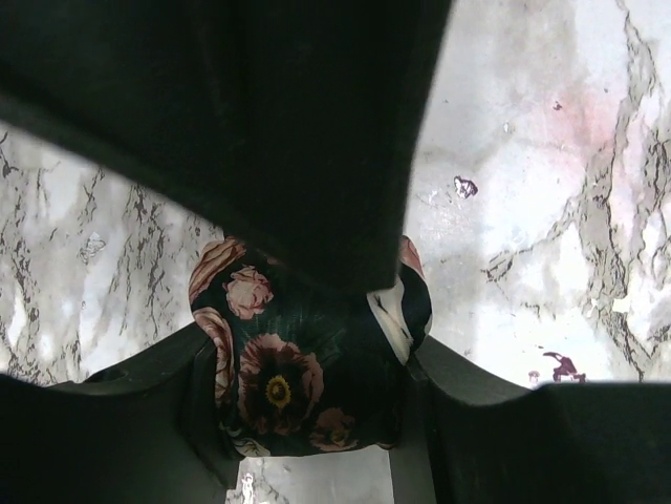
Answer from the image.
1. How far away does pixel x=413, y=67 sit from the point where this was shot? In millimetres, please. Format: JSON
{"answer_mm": 47}
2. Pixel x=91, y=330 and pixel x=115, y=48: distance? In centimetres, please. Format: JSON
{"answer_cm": 13.6}
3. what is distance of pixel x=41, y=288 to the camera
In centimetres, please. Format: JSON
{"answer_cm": 15.0}
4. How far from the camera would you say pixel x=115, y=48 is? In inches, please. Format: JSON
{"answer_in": 1.6}
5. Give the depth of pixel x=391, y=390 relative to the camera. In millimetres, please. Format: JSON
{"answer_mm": 92}
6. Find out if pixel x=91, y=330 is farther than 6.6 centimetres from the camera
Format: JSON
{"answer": true}
